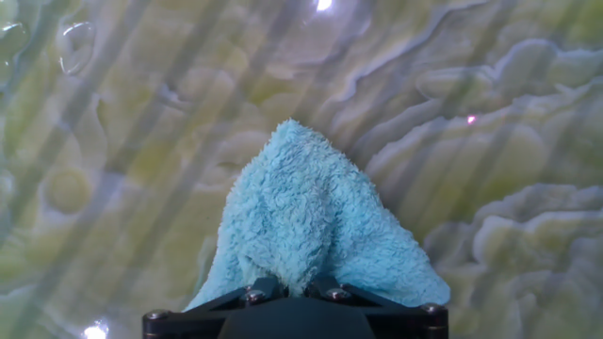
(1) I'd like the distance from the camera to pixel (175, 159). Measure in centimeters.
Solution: ~26.2cm
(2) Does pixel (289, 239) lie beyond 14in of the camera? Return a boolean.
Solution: false
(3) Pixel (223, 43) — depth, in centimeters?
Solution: ~26.4cm
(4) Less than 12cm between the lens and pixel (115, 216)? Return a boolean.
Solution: false
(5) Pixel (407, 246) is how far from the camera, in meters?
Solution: ~0.186m
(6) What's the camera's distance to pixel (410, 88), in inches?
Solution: ~10.7in
